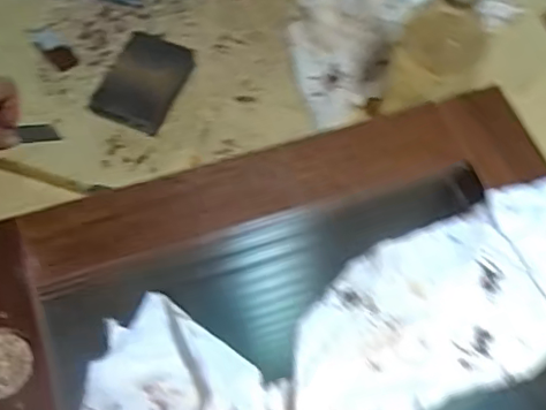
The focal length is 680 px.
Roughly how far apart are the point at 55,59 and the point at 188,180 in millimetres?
381

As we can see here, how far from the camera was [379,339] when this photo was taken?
0.348 metres

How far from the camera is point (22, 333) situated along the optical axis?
349mm

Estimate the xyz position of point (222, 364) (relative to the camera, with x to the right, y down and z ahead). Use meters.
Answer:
(-0.023, 0.073, 0.314)

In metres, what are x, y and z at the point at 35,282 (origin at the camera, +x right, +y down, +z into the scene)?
(-0.125, 0.041, 0.357)

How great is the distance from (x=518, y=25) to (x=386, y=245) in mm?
466

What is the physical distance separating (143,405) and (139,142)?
1.288ft

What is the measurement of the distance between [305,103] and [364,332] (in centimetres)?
39.4

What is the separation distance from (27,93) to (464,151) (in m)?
0.478

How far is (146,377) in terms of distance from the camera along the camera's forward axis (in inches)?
12.76

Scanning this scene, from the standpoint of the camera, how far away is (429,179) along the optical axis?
0.407m

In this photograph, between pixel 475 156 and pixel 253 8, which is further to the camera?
pixel 253 8

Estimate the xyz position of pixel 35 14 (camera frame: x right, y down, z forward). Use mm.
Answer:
(-268, -215, 756)

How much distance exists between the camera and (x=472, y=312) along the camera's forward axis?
364mm

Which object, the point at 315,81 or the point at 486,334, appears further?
the point at 315,81

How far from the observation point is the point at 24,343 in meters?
0.352

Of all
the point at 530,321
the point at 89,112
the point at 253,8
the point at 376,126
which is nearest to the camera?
the point at 530,321

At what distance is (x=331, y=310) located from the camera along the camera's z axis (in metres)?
0.350

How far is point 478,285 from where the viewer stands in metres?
0.370

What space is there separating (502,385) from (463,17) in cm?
30.8

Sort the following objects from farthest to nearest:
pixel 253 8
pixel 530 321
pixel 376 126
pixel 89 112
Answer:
pixel 253 8 → pixel 89 112 → pixel 376 126 → pixel 530 321

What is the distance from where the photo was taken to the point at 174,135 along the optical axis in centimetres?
67.6
